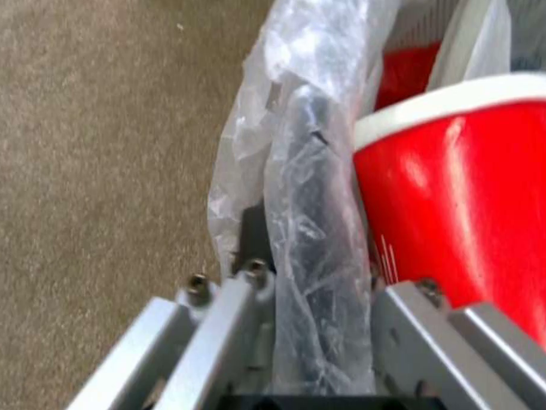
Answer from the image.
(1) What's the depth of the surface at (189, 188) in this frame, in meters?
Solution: 0.322 meters.
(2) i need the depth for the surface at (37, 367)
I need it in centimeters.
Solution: 23.5 centimeters.
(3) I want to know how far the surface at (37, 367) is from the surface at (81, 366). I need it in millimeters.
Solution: 31 millimeters.
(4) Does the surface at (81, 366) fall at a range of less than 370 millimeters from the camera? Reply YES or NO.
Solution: YES.
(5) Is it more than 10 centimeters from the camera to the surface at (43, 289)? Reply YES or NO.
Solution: YES.
